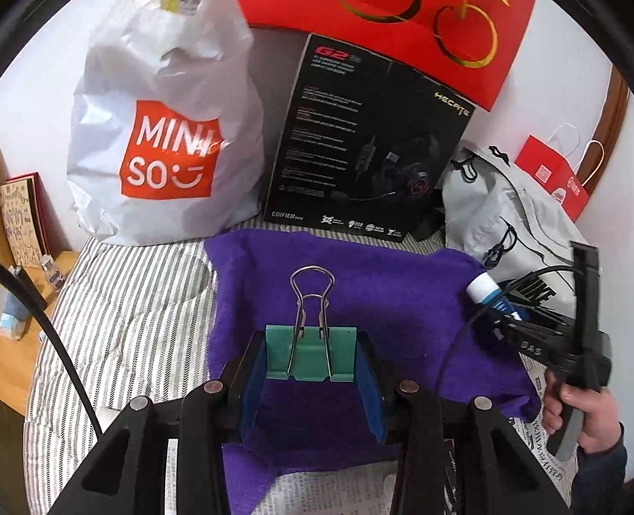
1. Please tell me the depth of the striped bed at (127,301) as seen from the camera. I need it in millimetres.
190 mm
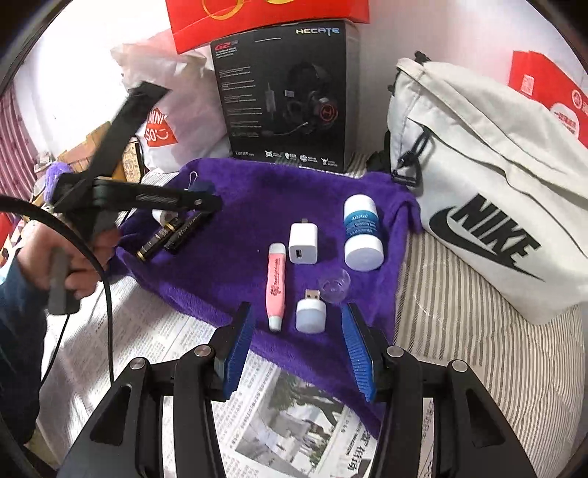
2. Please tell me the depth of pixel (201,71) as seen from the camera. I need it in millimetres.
279 mm
